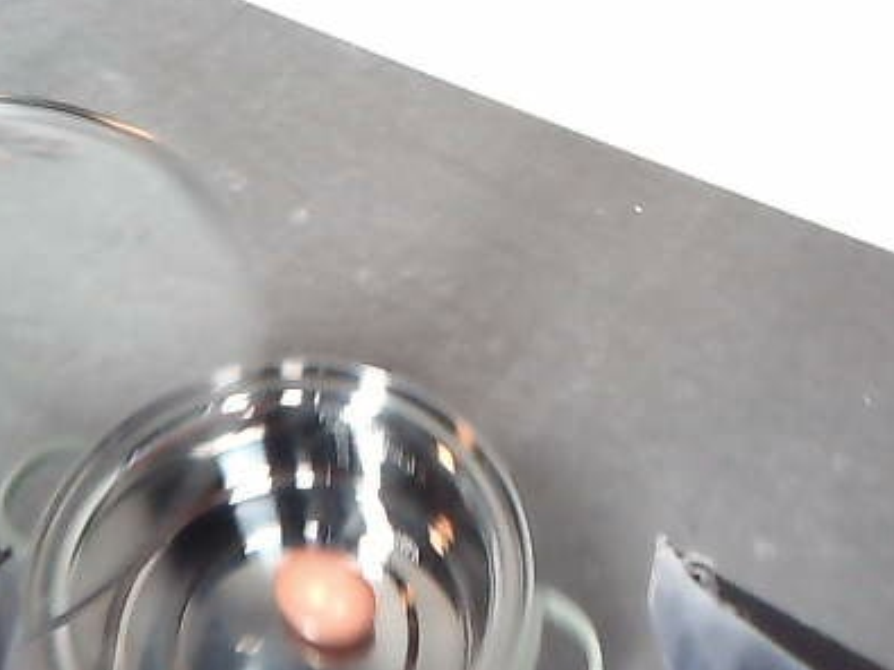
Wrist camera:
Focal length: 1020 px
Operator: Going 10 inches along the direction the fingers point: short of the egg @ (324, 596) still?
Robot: Yes
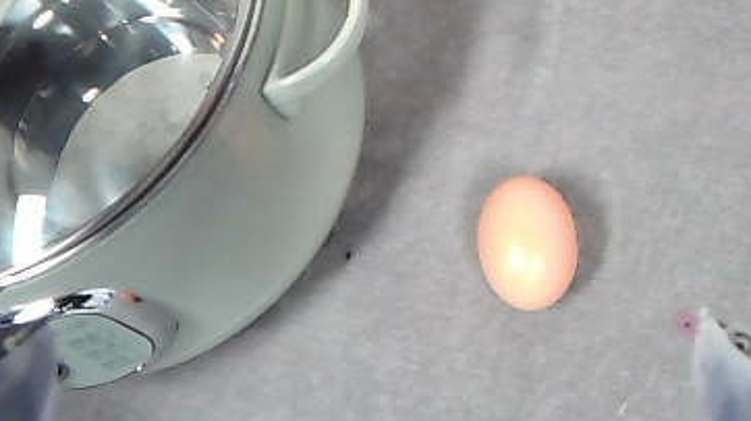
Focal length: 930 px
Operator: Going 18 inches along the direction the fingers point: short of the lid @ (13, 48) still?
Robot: No
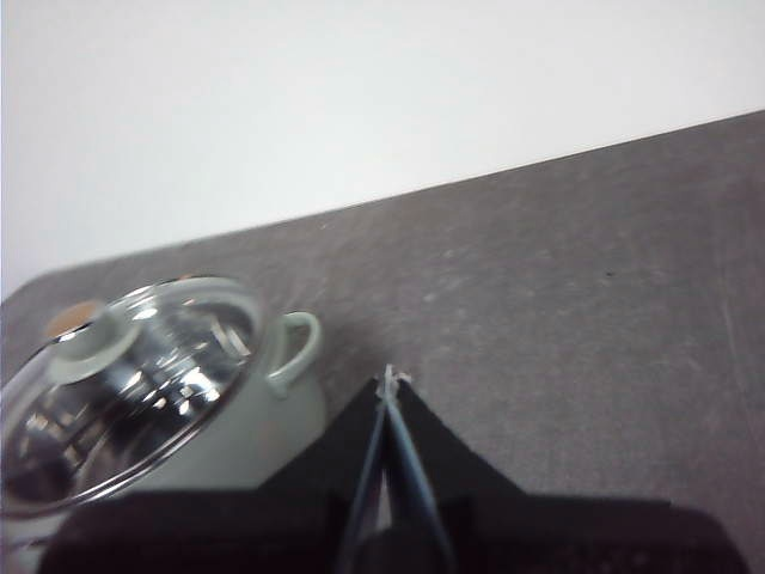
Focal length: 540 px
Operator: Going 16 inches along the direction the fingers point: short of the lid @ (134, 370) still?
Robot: No
